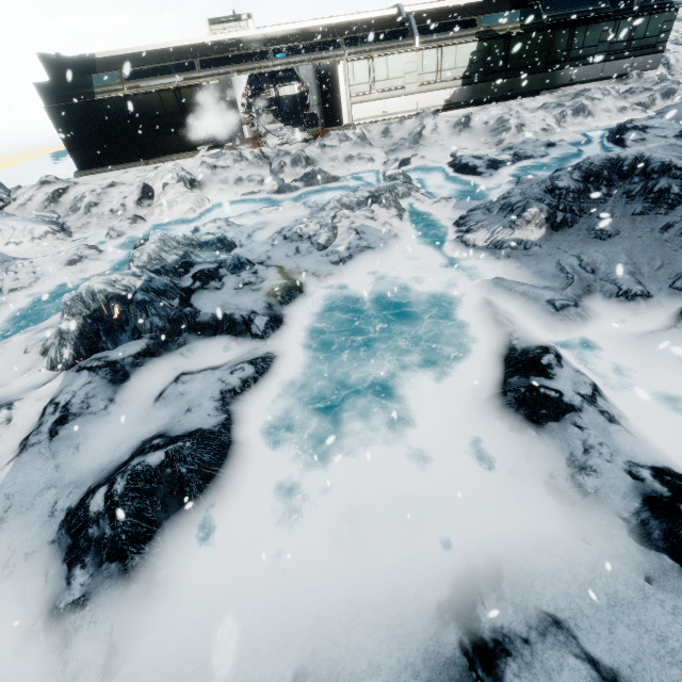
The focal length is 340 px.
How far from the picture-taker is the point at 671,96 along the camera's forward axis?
1622 cm

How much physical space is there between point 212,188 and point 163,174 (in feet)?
6.95

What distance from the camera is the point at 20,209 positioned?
13930 millimetres

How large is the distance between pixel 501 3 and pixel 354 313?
905 inches

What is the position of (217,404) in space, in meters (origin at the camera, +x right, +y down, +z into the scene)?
(-1.73, 0.89, 4.78)

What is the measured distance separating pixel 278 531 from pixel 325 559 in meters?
0.62

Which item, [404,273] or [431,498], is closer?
[431,498]

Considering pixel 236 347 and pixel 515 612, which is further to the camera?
pixel 236 347

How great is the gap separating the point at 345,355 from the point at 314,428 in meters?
1.55

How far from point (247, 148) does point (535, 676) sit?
18.6 meters

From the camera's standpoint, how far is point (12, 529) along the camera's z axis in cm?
382

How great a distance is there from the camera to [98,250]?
10469 mm

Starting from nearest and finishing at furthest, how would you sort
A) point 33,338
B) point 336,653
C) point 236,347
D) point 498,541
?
point 336,653
point 498,541
point 236,347
point 33,338

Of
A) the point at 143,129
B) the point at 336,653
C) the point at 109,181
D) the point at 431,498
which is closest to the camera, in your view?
the point at 336,653

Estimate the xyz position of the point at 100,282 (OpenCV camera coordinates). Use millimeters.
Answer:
(-4377, -1058, 6211)

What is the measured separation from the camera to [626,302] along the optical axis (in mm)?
5531

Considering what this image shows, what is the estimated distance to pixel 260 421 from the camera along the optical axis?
4.86 m

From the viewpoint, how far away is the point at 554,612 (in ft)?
8.79

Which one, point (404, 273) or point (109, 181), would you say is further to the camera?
point (109, 181)

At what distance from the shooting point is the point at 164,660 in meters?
2.87

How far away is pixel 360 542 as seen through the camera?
3408 mm

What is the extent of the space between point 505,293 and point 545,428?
300cm

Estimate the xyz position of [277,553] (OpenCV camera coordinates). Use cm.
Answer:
(-65, 218, 349)
